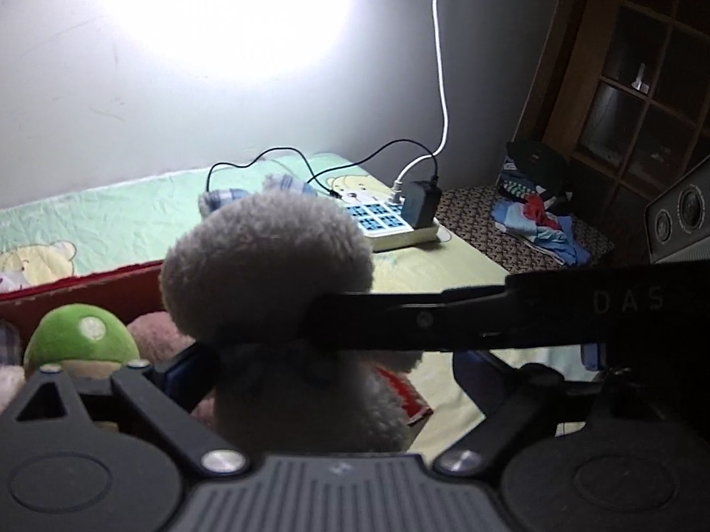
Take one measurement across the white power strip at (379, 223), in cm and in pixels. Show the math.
Actual size ≈ 13.3 cm
Endpoints: (345, 207), (421, 243)
Size in pixels = √((421 - 345)² + (243 - 207)²) = 84 px
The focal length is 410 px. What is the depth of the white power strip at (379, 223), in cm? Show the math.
Distance = focal length · actual size / size in pixels = 410 · 13.3 / 84 = 64.9 cm
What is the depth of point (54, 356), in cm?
16.6
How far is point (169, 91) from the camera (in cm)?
58.9
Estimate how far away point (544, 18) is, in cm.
118.0
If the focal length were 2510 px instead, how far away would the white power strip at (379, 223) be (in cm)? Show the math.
Distance = focal length · actual size / size in pixels = 2510 · 13.3 / 84 = 397.4 cm
